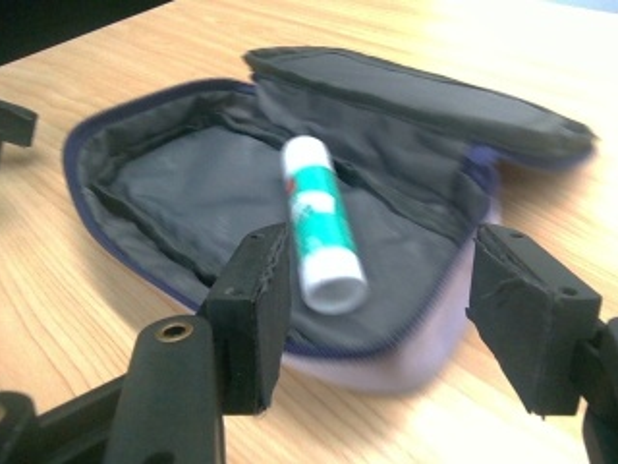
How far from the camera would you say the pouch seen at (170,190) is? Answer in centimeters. About 24.0 cm from the camera.
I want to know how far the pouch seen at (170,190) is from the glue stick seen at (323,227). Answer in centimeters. Looks like 10.5 cm.
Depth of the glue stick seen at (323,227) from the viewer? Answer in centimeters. Somewhere near 17.7 cm.
